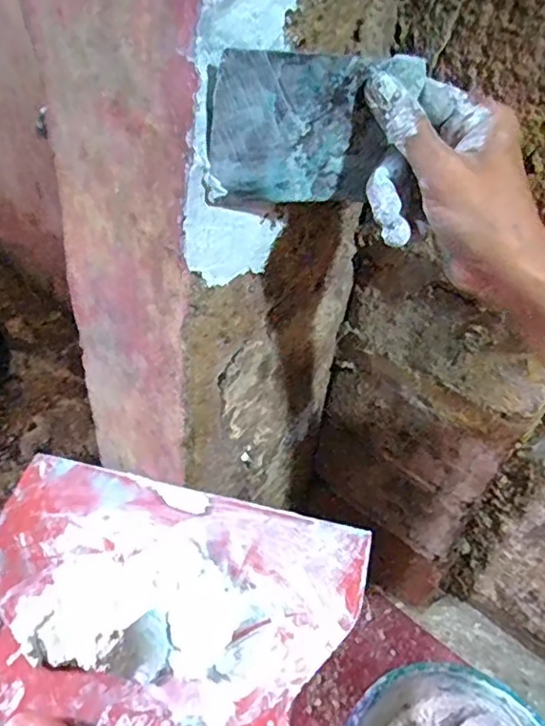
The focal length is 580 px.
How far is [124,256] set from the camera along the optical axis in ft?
1.210

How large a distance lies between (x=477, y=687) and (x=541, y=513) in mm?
175

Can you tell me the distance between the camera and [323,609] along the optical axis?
0.319 m

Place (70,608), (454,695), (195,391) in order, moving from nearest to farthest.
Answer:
(70,608) < (195,391) < (454,695)

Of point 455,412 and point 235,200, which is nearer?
point 235,200

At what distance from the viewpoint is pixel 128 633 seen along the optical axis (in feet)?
0.939

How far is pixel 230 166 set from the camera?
0.971ft

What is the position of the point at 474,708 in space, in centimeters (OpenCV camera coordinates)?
(18.9, 32.4, 54.5)

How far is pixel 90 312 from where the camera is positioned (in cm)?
43.0

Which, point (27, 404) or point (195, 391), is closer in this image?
point (195, 391)

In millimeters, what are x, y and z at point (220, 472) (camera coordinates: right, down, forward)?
(-45, 95, 508)

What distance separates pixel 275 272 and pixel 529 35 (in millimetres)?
199

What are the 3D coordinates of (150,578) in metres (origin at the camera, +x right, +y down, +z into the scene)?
(-0.064, 0.112, 0.301)

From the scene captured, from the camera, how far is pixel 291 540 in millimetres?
343

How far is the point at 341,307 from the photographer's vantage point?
505mm

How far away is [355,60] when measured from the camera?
0.897 feet

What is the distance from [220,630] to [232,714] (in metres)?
0.038

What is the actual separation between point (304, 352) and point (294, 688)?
0.896 feet

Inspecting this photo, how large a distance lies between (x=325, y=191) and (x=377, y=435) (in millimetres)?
306

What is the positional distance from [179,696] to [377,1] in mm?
387

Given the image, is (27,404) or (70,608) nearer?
(70,608)

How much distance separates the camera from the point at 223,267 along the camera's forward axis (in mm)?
347

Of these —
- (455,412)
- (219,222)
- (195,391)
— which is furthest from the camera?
(455,412)
